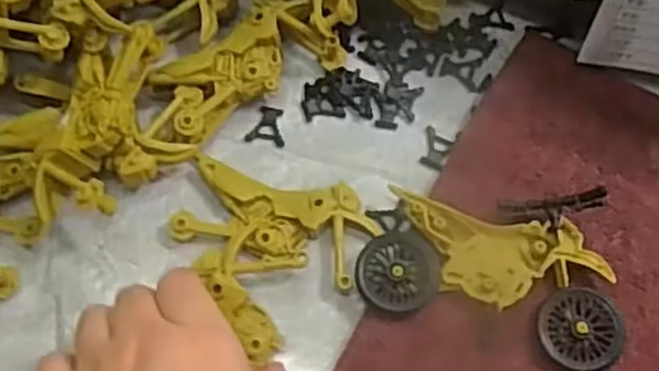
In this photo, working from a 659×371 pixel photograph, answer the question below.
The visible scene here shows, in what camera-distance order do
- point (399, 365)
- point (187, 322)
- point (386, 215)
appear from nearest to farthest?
point (187, 322), point (399, 365), point (386, 215)

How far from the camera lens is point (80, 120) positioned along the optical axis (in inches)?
14.92

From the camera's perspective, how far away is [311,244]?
38.5 centimetres

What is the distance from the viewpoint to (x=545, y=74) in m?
0.40

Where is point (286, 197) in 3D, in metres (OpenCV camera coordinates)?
(-0.021, 0.006, 0.391)

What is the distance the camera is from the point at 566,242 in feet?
1.20

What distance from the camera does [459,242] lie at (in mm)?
370

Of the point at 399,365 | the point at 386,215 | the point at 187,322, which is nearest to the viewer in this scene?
the point at 187,322

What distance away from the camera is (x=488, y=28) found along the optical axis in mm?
431

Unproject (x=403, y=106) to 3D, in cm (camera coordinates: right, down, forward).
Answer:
(3.9, -4.2, 41.2)

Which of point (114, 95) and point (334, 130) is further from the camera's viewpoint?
point (334, 130)

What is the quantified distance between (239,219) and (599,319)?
0.17 meters

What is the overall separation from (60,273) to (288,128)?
0.434ft

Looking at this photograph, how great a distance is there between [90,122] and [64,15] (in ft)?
0.17

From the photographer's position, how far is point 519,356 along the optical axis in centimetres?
35.1

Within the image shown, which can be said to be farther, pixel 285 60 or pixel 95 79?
pixel 285 60

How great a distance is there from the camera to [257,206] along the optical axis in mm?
389

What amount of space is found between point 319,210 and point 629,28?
0.571ft

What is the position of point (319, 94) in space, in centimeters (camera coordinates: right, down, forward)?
(-0.5, -4.8, 41.9)

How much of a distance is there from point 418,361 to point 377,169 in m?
0.10

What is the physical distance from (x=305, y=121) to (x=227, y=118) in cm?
4.0

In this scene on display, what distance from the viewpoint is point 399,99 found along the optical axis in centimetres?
41.3
